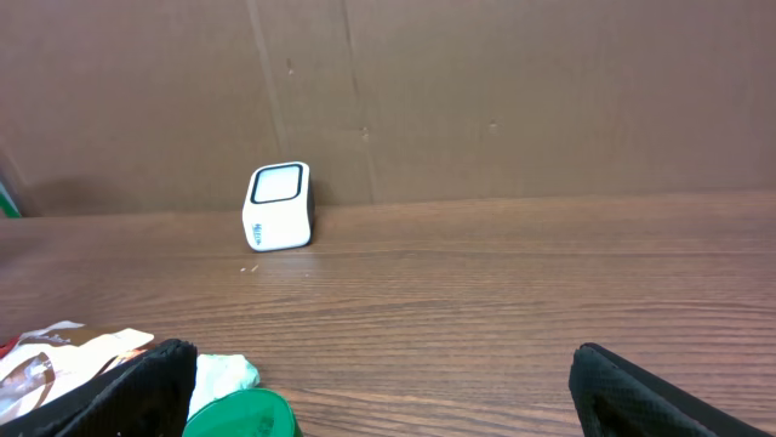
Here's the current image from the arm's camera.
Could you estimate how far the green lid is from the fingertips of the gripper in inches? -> 6.0in
